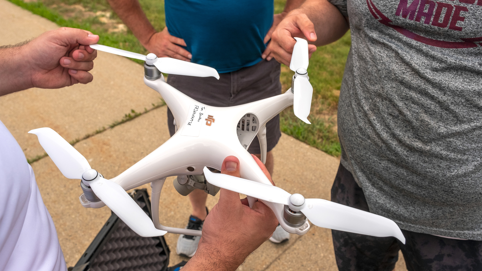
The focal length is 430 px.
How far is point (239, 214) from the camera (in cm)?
53.0
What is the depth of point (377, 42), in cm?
64.8
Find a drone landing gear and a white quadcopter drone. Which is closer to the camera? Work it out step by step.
Drone landing gear: at (156, 211), depth ≈ 62.6 cm
White quadcopter drone: at (208, 156), depth ≈ 56.5 cm
Comparison: 56.5 < 62.6
Answer: white quadcopter drone
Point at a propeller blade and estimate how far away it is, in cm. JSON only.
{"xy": [313, 208], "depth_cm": 49.1}
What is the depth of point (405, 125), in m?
0.635
